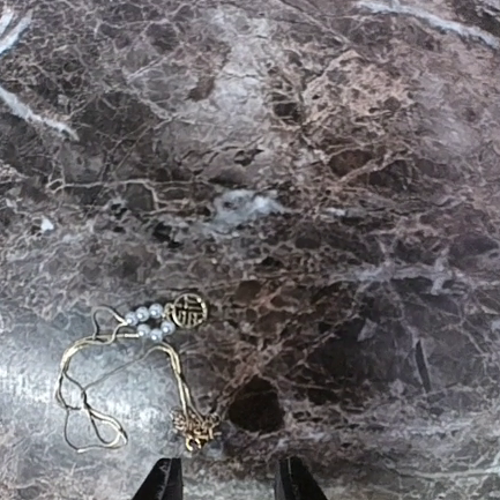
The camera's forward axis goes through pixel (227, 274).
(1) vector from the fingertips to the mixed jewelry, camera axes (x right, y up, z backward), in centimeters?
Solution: (-2.1, 3.8, -1.1)
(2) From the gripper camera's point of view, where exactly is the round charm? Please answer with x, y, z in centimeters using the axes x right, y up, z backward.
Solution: (-1.0, -1.0, -10.4)
